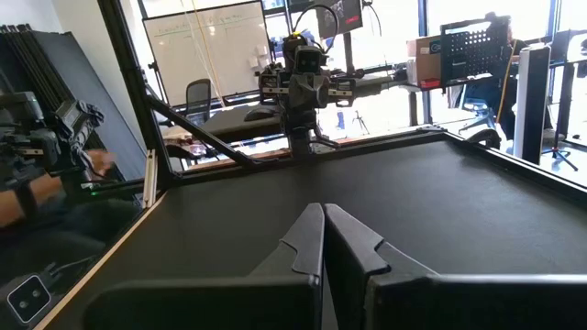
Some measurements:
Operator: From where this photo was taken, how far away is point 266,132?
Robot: 114.3 centimeters
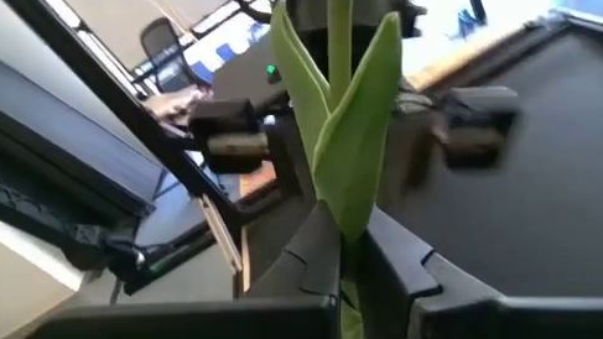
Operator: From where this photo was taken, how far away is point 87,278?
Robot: 318.8 centimeters
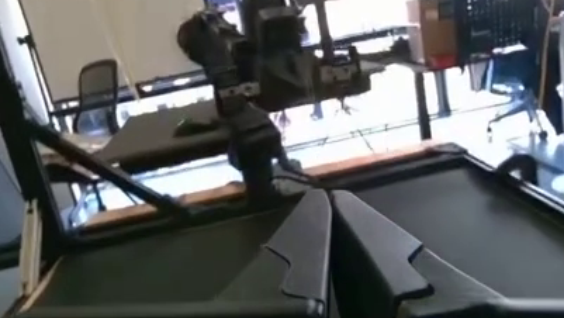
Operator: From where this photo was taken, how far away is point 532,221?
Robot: 59.5 centimeters
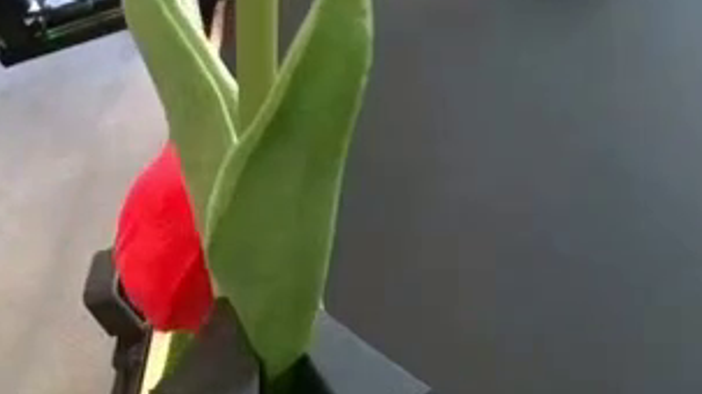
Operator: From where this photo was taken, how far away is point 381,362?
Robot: 8.5 centimeters
